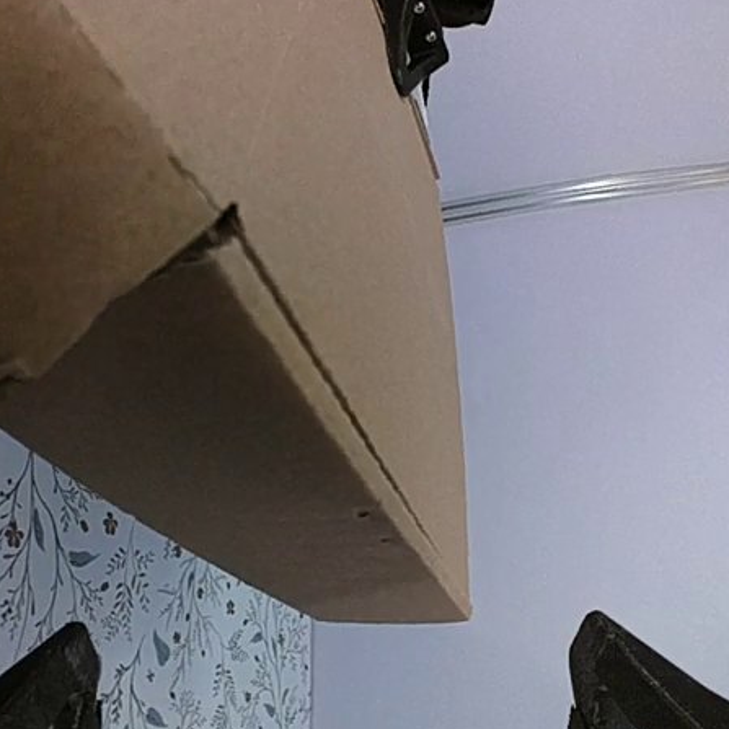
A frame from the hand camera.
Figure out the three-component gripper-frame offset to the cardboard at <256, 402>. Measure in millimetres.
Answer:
Go 11mm left, 52mm up and 3mm forward.
